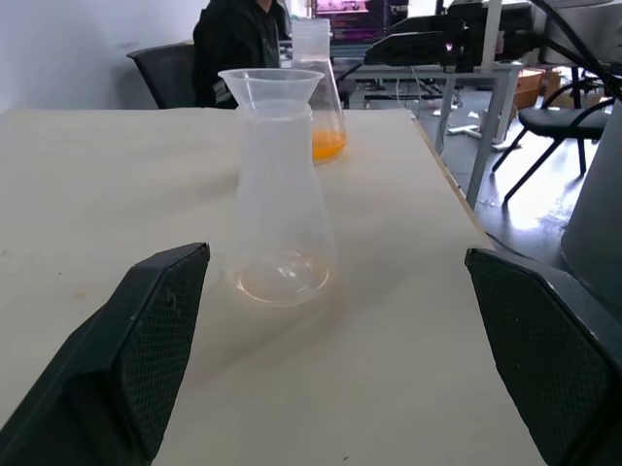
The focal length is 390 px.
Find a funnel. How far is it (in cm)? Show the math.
Position in the image: (251, 86)
Edges: (229, 89), (314, 89)
Size in pixels = 314 - 229 = 85 px
Physical size ≈ 4.5 cm
Depth = focal length · physical size / size in pixels = 390 · 4.5 / 85 = 20.6 cm
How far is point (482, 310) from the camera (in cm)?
9.5
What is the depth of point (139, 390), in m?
0.062
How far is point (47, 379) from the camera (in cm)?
5.6
